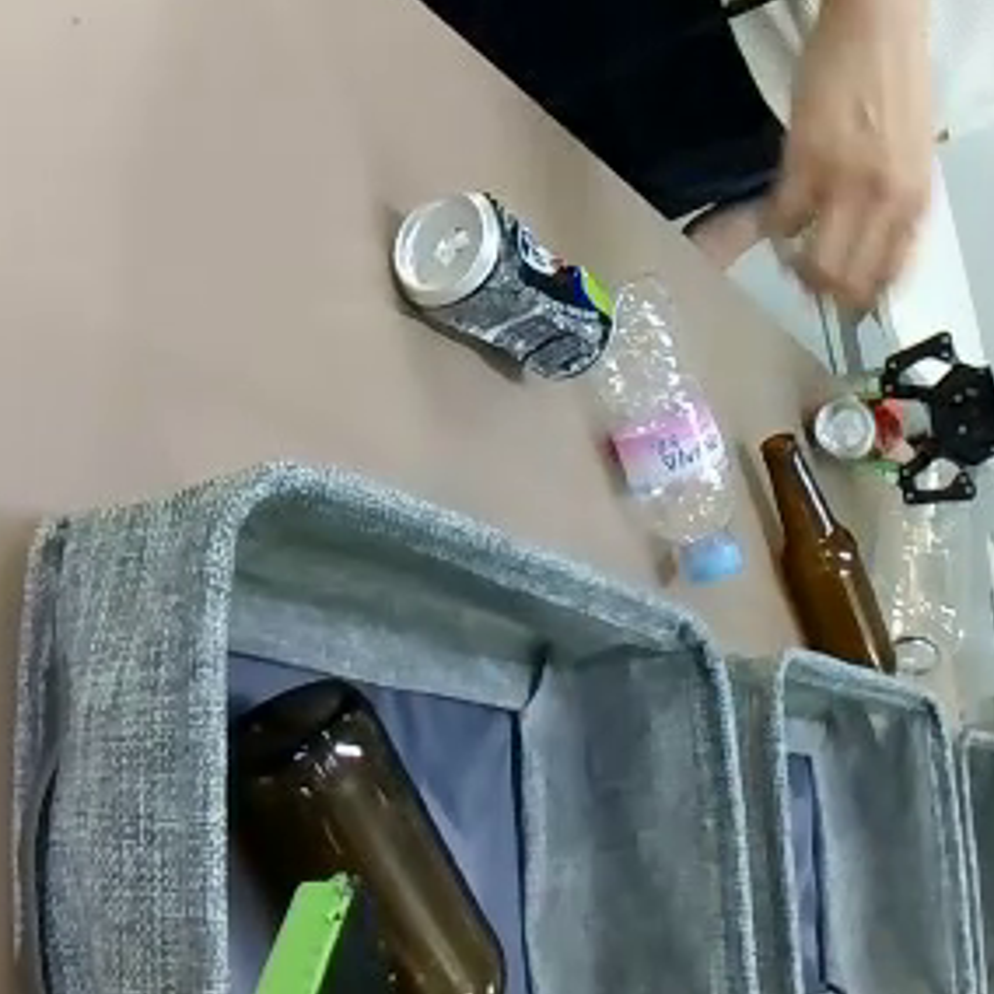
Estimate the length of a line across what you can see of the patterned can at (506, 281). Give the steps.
Actual size ≈ 5.3 cm
Opposite edges: (461, 338), (538, 242)
Size in the image = √((538 − 461)² + (338 − 242)²) = 123 px
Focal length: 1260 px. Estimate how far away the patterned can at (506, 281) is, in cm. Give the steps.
Distance = focal length × actual size / size in the image = 1260 × 5.3 / 123 = 54.3 cm
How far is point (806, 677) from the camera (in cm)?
63.4
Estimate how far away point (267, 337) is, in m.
0.446
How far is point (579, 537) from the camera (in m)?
0.627
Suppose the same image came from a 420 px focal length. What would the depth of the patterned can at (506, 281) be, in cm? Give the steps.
Distance = focal length × actual size / size in the image = 420 × 5.3 / 123 = 18.1 cm
